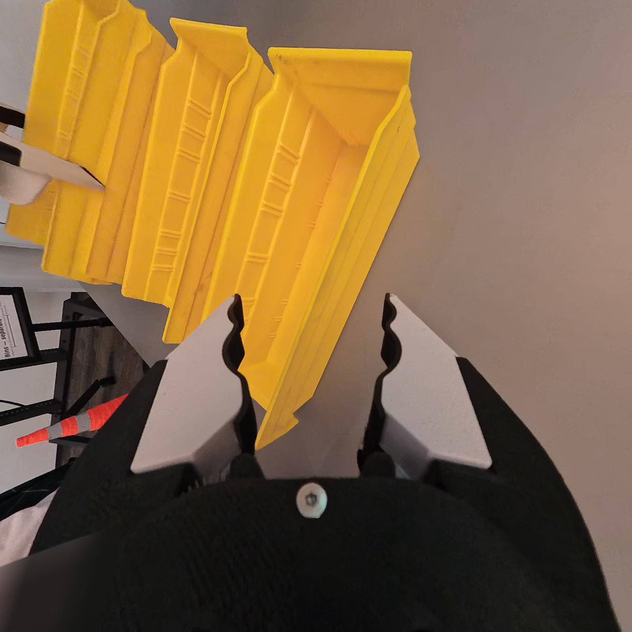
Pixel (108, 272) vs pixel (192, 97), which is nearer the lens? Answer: pixel (192, 97)
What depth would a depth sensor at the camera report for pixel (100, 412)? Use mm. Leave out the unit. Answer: 1590
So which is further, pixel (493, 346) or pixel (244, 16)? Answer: pixel (244, 16)
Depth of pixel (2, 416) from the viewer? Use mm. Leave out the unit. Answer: 1446
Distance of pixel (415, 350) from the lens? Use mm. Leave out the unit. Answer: 93
